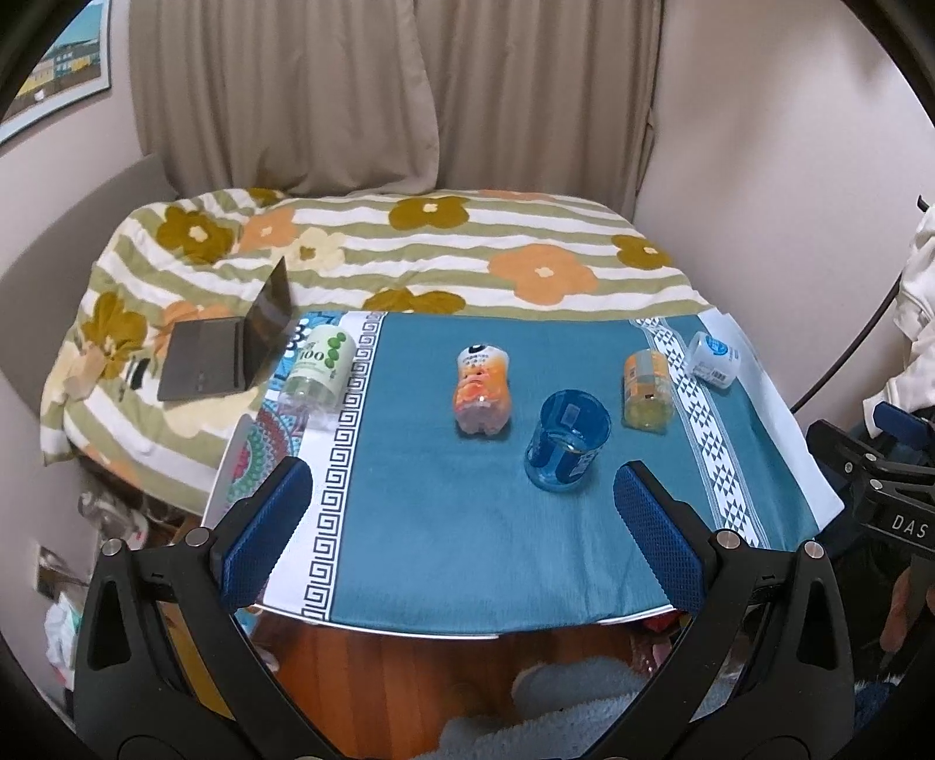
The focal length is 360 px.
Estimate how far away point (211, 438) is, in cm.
55.9
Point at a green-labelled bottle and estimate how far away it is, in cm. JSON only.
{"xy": [316, 370], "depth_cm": 35.4}
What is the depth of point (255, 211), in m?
1.171
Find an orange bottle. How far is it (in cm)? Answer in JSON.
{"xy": [482, 389], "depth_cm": 34.7}
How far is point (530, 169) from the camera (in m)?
1.371
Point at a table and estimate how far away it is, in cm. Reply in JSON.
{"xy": [445, 549], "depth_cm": 29.0}
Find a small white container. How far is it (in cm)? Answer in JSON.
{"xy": [712, 358], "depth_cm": 40.5}
